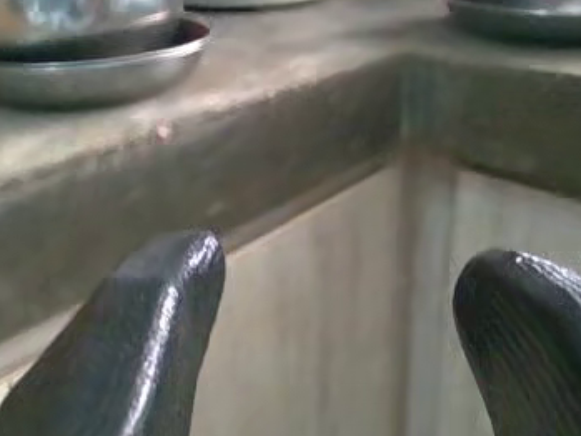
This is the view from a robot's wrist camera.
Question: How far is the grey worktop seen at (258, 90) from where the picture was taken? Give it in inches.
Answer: 16.0 inches

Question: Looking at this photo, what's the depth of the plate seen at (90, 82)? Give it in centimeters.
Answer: 37.5 centimeters

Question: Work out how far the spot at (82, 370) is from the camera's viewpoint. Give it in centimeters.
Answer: 6.6 centimeters

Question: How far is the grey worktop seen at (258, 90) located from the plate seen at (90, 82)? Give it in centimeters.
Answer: 9.6 centimeters

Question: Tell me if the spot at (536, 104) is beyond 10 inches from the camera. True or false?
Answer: true

